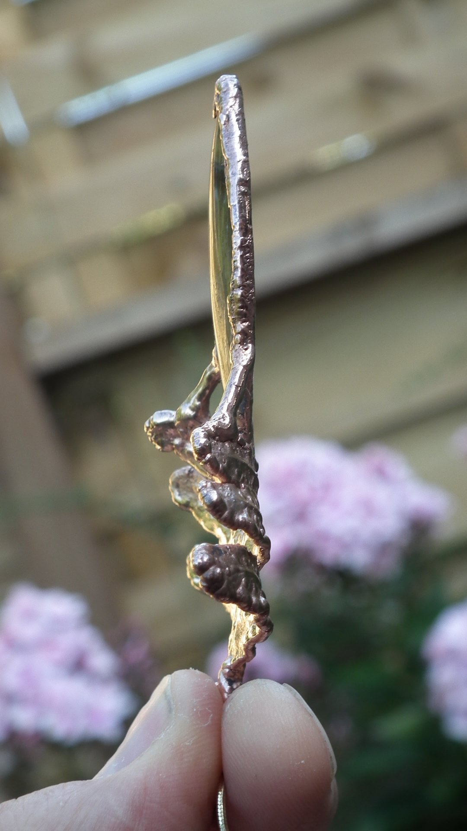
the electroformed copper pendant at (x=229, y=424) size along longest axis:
8.3 centimeters
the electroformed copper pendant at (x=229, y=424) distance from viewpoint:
15.1 centimeters
